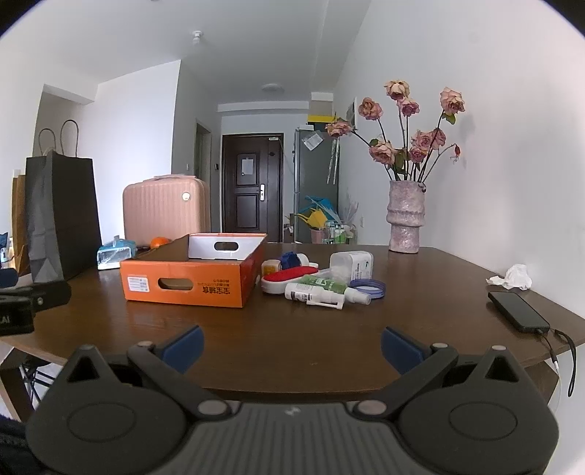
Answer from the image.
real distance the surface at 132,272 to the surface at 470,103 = 104.1 cm.
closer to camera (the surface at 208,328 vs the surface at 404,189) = The surface at 208,328.
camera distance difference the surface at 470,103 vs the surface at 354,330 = 29.8 cm.
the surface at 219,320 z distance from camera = 36.5 cm.
